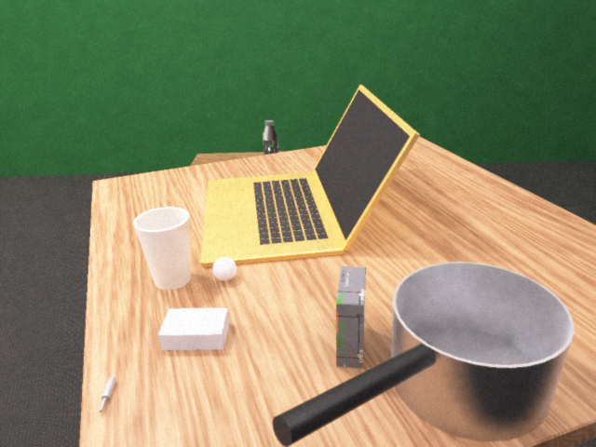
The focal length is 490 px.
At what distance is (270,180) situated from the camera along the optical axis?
1031mm

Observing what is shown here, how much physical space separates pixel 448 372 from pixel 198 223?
567mm

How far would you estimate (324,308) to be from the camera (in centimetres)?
65.4

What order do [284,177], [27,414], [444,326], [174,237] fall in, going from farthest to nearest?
[27,414]
[284,177]
[174,237]
[444,326]

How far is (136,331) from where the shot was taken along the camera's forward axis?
2.055ft

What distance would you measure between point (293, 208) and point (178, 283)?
0.28 meters

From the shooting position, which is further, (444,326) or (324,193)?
(324,193)

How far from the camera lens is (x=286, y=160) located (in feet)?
3.83

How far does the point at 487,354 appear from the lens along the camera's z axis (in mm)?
561

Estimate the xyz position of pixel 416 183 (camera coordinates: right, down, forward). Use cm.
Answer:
(24.5, -8.2, 101.4)

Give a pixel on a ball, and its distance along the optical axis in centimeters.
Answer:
(224, 269), 70.2 centimeters

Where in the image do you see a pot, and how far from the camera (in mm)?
(466, 329), 601 mm

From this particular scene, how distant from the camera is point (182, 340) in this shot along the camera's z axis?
23.01 inches

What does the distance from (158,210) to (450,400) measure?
0.47m

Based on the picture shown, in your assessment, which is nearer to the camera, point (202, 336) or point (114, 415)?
point (114, 415)

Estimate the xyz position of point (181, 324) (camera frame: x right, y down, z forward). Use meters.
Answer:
(-0.142, 0.123, 0.597)

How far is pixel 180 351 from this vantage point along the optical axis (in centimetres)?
59.1

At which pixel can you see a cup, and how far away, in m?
[166, 245], 0.665 m

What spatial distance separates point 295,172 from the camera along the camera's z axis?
1.09m

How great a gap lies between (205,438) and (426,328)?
0.29 meters

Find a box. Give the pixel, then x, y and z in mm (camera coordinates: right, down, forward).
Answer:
(350, 317), at (56, 99, 523)
